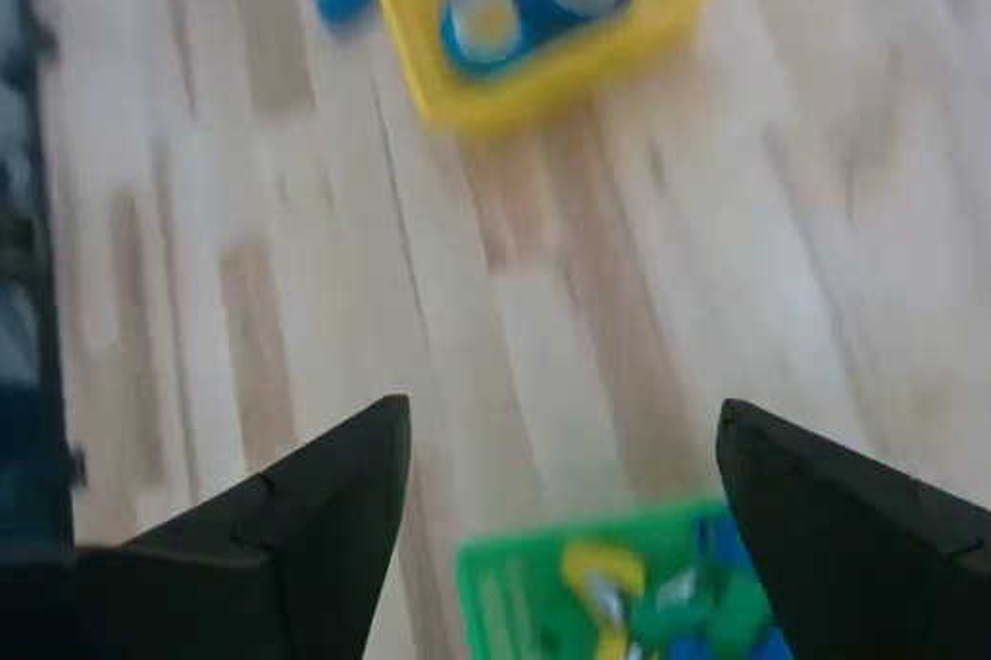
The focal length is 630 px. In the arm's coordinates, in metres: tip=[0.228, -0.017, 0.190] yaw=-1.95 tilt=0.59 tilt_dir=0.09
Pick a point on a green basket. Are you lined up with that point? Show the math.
Green basket: pixel (526, 612)
Going straight down, the gripper lands at: (651, 421)
Gap right in the picture: about -0.061 m
Gap up in the picture: about -0.092 m
Picture right, in the arm's axes = (cos(yaw), sin(yaw)) = (cos(-1.95), sin(-1.95)) = (-0.370, -0.929)
Picture up, in the arm's axes = (-sin(yaw), cos(yaw)) = (0.929, -0.370)
Move = gap right * picture right + gap up * picture up = -0.061 * (-0.370, -0.929) + (-0.092) * (0.929, -0.370) = (-0.063, 0.091) m
New position = tip + move = (0.228, -0.017) + (-0.063, 0.091) = (0.165, 0.074) m
Length of the move = sqrt((-0.063)^2 + 0.091^2) = 0.111 m
Lined up (within 0.02 m)? 0.111 >= 0.02, so no
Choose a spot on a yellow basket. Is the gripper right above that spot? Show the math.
Yellow basket: pixel (491, 95)
Going straight down, the gripper lands at: (651, 421)
Gap right in the picture: about -0.067 m
Gap up in the picture: about 0.155 m
Picture right, in the arm's axes = (cos(yaw), sin(yaw)) = (cos(-1.95), sin(-1.95)) = (-0.370, -0.929)
Picture up, in the arm's axes = (-sin(yaw), cos(yaw)) = (0.929, -0.370)
Move = gap right * picture right + gap up * picture up = -0.067 * (-0.370, -0.929) + 0.155 * (0.929, -0.370) = (0.169, 0.005) m
New position = tip + move = (0.228, -0.017) + (0.169, 0.005) = (0.397, -0.012) m
Length of the move = sqrt(0.169^2 + 0.005^2) = 0.169 m
Lined up (within 0.02 m)? 0.169 >= 0.02, so no
